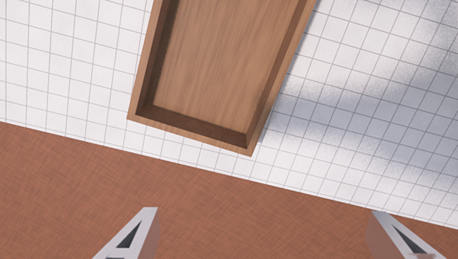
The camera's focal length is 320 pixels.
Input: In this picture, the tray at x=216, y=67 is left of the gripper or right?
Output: left
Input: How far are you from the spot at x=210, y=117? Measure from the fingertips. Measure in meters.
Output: 0.134 m
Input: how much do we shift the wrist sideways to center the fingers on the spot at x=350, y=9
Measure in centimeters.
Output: 6.4 cm right
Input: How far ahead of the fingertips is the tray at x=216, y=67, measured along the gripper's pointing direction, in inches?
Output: 5.2 in
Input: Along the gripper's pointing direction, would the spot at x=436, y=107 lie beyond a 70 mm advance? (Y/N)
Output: Y
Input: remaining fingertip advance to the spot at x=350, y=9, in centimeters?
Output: 13.7 cm
